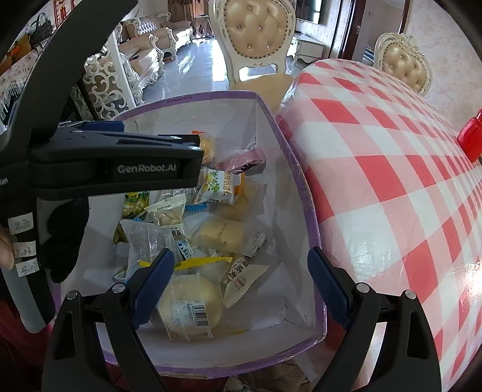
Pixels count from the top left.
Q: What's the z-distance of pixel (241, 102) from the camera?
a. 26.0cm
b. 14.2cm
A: a
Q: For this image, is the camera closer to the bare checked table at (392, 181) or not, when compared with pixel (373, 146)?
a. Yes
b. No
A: a
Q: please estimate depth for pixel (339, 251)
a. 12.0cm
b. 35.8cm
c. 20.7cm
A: a
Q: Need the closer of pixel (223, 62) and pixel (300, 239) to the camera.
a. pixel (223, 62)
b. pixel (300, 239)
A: b
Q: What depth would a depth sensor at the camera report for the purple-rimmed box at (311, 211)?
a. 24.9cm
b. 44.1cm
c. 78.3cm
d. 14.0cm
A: d
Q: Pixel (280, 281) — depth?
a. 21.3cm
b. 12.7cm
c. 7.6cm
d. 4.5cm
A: a
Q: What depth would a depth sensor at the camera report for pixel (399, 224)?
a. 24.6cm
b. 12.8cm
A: b
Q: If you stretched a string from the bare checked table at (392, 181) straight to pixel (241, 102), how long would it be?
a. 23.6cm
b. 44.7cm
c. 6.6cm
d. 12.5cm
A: a
